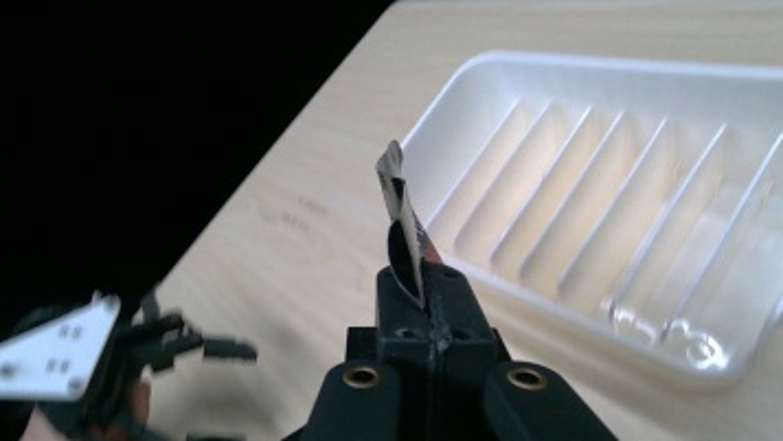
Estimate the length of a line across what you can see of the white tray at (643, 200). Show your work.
Actual size ≈ 16.4 cm
Edges: (608, 337), (626, 59)
Size in the image = √((626 − 608)² + (337 − 59)²) = 279 px
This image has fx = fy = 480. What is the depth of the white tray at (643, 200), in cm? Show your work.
Depth = focal length × actual size / size in the image = 480 × 16.4 / 279 = 28.2 cm
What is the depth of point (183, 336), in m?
0.352
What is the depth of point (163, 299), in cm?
55.8
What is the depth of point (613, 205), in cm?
27.5
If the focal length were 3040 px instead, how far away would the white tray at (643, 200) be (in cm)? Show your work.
Depth = focal length × actual size / size in the image = 3040 × 16.4 / 279 = 178.7 cm
